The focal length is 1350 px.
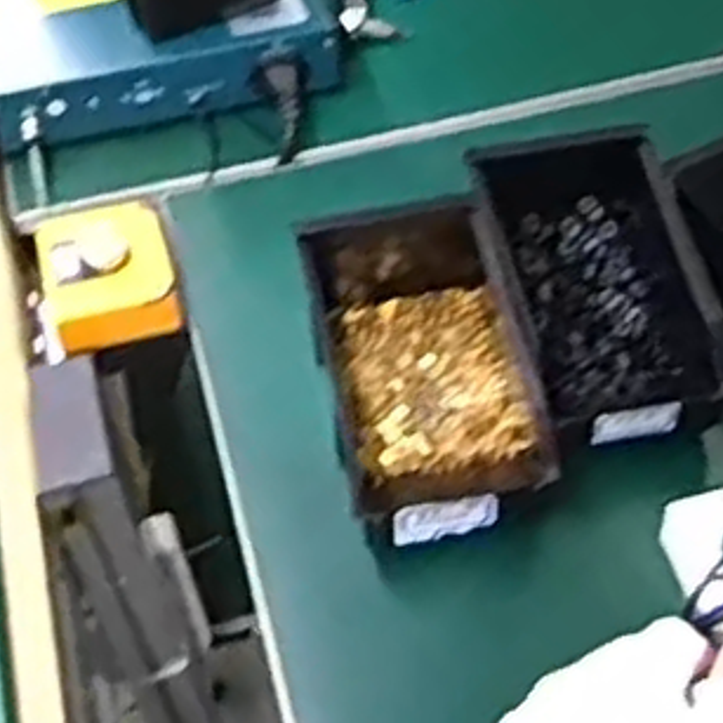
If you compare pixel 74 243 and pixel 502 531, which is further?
pixel 74 243

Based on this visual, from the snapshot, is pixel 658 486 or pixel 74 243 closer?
pixel 658 486

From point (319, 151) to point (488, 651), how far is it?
33.8cm

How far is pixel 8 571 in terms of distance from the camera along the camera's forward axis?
664 mm

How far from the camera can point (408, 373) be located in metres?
0.754

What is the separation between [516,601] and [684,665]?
22.4 centimetres

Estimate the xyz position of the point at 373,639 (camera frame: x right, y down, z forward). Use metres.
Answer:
(0.006, 0.139, 0.684)

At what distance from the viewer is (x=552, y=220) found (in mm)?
787

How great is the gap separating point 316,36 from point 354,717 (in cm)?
43.3

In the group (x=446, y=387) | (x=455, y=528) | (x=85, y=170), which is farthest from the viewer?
(x=85, y=170)

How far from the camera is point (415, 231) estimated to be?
0.783 m

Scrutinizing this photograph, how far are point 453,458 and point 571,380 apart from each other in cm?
7.7

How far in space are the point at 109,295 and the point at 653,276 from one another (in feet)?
1.021

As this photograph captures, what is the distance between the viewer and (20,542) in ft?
2.216

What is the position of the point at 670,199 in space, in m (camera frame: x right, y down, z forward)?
(0.166, -0.087, 0.724)

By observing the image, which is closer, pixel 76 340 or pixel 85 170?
pixel 76 340

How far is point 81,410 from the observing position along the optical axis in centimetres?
73.7

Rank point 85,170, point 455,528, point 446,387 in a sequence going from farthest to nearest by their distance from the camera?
point 85,170
point 446,387
point 455,528

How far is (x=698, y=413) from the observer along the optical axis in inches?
27.78

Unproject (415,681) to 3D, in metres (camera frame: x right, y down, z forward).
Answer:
(0.027, 0.158, 0.677)

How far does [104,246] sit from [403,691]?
303mm

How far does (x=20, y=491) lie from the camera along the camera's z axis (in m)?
0.693

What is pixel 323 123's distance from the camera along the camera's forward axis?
896mm
